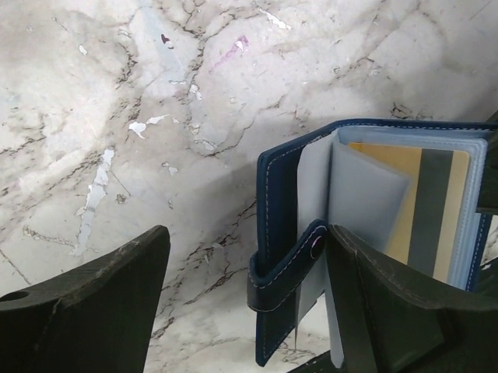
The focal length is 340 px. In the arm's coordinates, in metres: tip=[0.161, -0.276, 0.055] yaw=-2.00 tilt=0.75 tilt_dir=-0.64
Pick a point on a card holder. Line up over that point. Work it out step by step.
Card holder: pixel (282, 263)
Spot straight below the gripper: (237, 213)
Gap right in the image ≈ 0.010 m
Gap up in the image ≈ -0.008 m
Image right, in the arm's axes = (cos(yaw), sin(yaw)) = (cos(-2.00), sin(-2.00)) = (-0.416, -0.909)
Image up, in the arm's axes = (-sin(yaw), cos(yaw)) = (0.909, -0.416)
Move = gap right × image right + gap up × image up = 0.010 × (-0.416, -0.909) + (-0.008) × (0.909, -0.416) = (-0.011, -0.006) m
New position = tip + move = (0.161, -0.276) + (-0.011, -0.006) = (0.150, -0.282) m
Length of the move = √((-0.011)² + (-0.006)²) = 0.013 m
Lined up before moving (within 0.02 m)? 0.013 < 0.02, so yes
